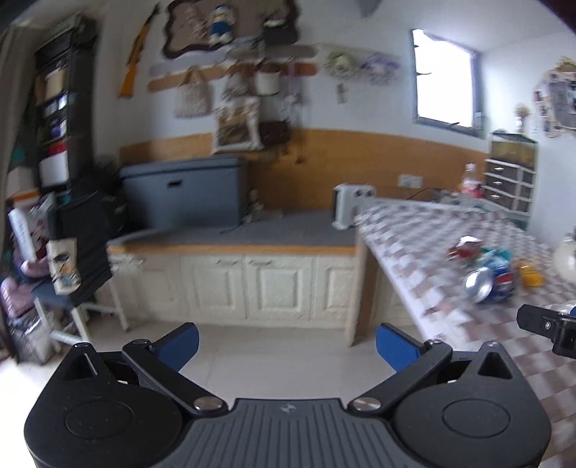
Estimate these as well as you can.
the grey storage box at pixel (187, 192) vs the red wrapper at pixel (465, 249), which is further away
Options: the grey storage box | the red wrapper
the grey storage box

how far between the checked tablecloth at pixel (414, 237) and the grey storage box at pixel (187, 192)
Options: 0.5 m | 0.7 m | 1.2 m | 1.8 m
1.2 m

Depth estimate for the white heater at pixel (350, 208), please.
Options: 1.3 m | 1.9 m
1.3 m

Measure the straight-line distance from the spot at pixel (283, 203) to the crushed blue can at pixel (487, 285).
Options: 1.5 m | 0.9 m
1.5 m

So which is further, the checked tablecloth at pixel (414, 237) or the low cabinet bench at pixel (230, 249)?
Options: the low cabinet bench | the checked tablecloth
the low cabinet bench

How far away does the crushed blue can at pixel (487, 285) sit from the point where this was shot?
Options: 0.3 m | 0.6 m
0.3 m

From where this photo was taken, how far away is the spot at pixel (399, 136)?
Options: 2.3 m | 1.0 m | 1.5 m | 3.4 m
1.5 m

distance from the red wrapper at pixel (465, 249) to the white heater at pixel (350, 208)?
Options: 0.2 m | 1.8 m | 0.9 m | 0.4 m
0.9 m

